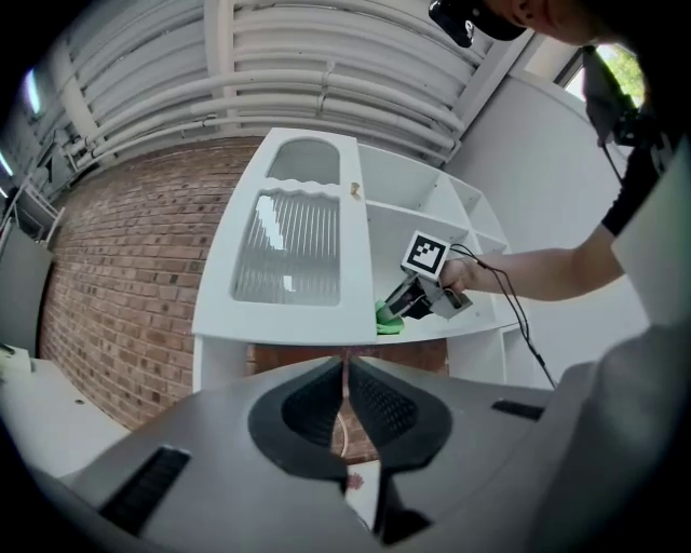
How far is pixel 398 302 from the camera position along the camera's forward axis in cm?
29.0

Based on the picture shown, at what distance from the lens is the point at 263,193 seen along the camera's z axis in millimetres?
319

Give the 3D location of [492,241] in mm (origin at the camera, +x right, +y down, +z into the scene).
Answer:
(589, -139, 509)

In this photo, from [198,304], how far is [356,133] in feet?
4.435

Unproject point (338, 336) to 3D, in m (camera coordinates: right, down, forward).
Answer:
(-0.009, 0.094, 0.245)

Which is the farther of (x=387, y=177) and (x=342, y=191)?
(x=387, y=177)

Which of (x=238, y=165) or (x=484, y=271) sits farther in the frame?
(x=238, y=165)

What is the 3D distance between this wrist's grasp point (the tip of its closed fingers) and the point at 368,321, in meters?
0.157

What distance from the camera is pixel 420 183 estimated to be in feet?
2.097

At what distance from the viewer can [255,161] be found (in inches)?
13.57

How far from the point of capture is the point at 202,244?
1.812 feet

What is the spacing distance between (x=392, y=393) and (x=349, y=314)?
0.636 feet

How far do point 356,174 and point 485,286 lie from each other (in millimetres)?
395

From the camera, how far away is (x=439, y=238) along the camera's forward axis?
0.517m

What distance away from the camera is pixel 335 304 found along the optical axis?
0.868 ft

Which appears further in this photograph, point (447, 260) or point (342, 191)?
point (342, 191)

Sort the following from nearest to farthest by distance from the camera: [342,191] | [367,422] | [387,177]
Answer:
[367,422]
[342,191]
[387,177]

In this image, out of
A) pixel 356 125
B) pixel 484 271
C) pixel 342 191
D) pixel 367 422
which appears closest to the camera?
pixel 367 422

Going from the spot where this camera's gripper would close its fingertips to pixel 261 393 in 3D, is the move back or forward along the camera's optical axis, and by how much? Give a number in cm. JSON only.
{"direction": "back", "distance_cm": 5.3}

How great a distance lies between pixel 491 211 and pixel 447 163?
3.398ft

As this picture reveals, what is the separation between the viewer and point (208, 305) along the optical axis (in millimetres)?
215

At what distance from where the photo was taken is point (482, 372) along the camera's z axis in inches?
14.89

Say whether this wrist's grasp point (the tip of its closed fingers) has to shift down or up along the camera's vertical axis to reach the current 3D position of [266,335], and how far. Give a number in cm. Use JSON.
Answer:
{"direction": "down", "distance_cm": 3.5}

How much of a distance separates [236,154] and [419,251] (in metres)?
1.221

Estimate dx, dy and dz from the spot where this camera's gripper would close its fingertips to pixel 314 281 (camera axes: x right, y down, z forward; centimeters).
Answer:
(-5.9, -4.5, 16.4)

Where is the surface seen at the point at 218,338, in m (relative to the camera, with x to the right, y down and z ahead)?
(-0.197, 0.098, 0.210)

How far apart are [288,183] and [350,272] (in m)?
0.254
